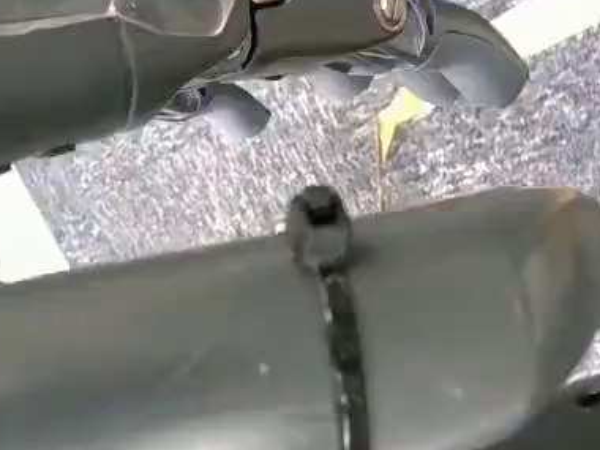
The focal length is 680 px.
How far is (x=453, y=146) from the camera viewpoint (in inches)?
26.77

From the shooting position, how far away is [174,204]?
958mm

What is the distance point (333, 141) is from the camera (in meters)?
0.764

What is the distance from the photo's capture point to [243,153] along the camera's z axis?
2.794 feet

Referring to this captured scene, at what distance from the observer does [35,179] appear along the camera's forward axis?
1.140 m

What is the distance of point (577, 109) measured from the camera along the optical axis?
59.6 centimetres

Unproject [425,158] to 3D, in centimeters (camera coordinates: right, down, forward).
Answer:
(13.2, -6.9, 70.4)

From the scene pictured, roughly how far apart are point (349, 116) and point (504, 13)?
201 mm

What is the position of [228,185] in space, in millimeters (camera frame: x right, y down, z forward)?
(-90, -50, 884)

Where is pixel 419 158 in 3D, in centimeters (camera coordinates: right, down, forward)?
(12.6, -6.9, 70.9)

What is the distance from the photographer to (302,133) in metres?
0.787

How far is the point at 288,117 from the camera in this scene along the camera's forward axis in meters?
0.792

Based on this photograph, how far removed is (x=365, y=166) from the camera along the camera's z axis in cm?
74.9
